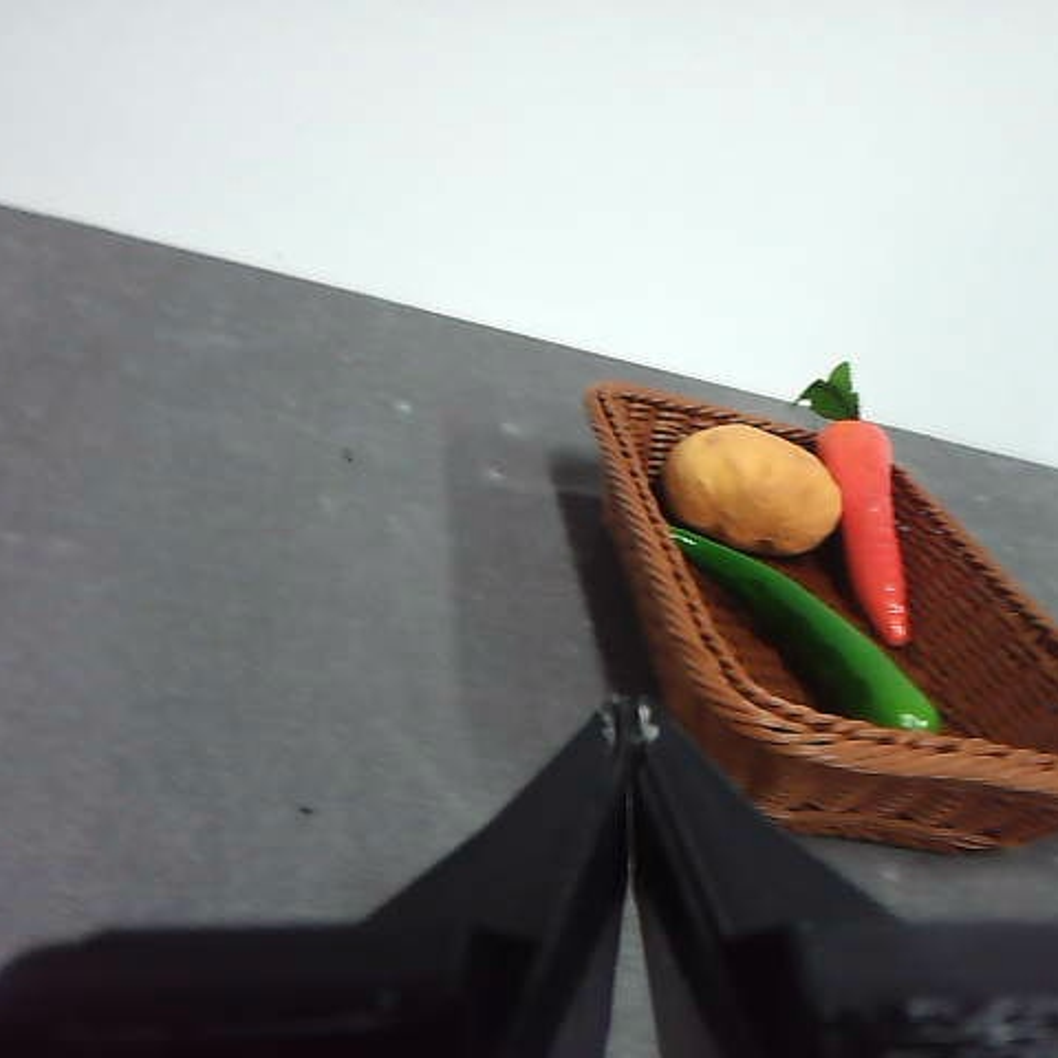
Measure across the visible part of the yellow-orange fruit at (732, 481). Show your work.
Actual size ≈ 9.1 cm
Opposite edges: (669, 456), (837, 523)
Apparent size = √((837 − 669)² + (523 − 456)²) = 181 px
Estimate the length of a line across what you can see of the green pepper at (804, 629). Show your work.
Actual size ≈ 2.7 cm
Opposite edges: (782, 652), (827, 606)
Apparent size = √((827 − 782)² + (652 − 606)²) = 64 px
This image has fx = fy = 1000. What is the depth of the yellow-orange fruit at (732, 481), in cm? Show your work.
Depth = focal length × actual size ÷ apparent size = 1000 × 9.1 ÷ 181 = 50.3 cm
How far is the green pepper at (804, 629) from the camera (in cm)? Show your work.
Depth = focal length × actual size ÷ apparent size = 1000 × 2.7 ÷ 64 = 42.2 cm
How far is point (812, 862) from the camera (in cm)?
8.9
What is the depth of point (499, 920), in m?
0.08
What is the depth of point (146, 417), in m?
0.46
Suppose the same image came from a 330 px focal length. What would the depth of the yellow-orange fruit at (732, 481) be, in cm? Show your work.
Depth = focal length × actual size ÷ apparent size = 330 × 9.1 ÷ 181 = 16.6 cm
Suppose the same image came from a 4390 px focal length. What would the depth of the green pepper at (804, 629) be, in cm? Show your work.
Depth = focal length × actual size ÷ apparent size = 4390 × 2.7 ÷ 64 = 185.2 cm
